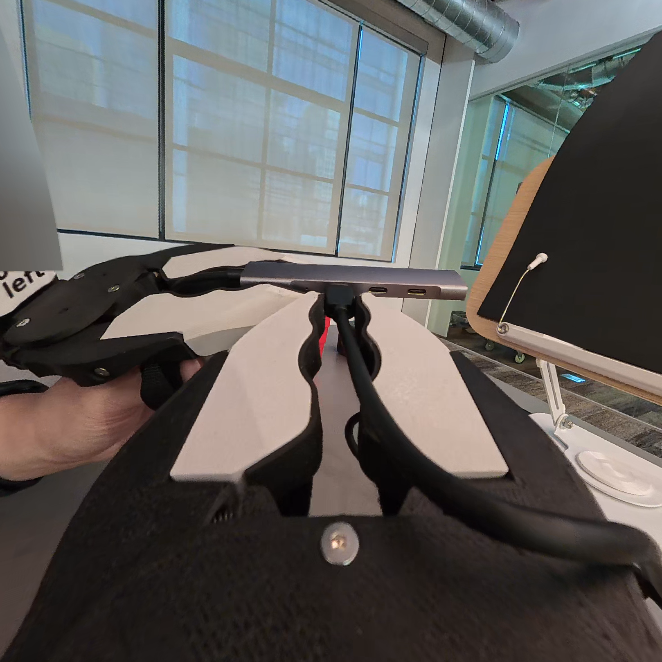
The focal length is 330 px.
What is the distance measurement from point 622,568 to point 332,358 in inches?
21.37

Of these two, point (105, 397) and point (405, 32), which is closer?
point (105, 397)

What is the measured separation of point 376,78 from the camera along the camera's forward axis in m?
2.960

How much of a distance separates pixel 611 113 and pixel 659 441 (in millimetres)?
2422

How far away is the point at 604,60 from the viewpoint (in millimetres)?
2625

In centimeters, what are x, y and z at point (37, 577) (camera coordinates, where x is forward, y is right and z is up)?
(20.9, -17.0, -14.3)

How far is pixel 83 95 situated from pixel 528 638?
10.146 ft

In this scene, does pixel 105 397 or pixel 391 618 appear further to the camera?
pixel 105 397

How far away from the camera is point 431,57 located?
3.053 m

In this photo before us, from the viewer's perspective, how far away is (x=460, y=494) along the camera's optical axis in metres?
0.061

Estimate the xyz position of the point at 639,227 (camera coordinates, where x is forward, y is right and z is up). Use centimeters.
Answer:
(28.1, 28.0, 9.5)

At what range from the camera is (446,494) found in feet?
0.202

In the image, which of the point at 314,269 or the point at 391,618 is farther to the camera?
the point at 314,269

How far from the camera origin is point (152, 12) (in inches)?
84.80

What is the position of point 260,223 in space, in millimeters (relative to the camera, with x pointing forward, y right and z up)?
(2885, -605, 963)

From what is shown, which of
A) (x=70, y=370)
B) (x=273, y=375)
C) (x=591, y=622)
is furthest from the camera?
(x=70, y=370)

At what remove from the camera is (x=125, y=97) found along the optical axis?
7.323 feet

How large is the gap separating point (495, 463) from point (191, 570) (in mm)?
56

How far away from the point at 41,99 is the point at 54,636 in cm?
306.4

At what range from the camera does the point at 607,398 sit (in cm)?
244.2

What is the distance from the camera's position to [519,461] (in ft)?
0.216

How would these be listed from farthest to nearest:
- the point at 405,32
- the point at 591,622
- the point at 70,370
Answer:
the point at 405,32, the point at 70,370, the point at 591,622

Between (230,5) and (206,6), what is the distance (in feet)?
0.565
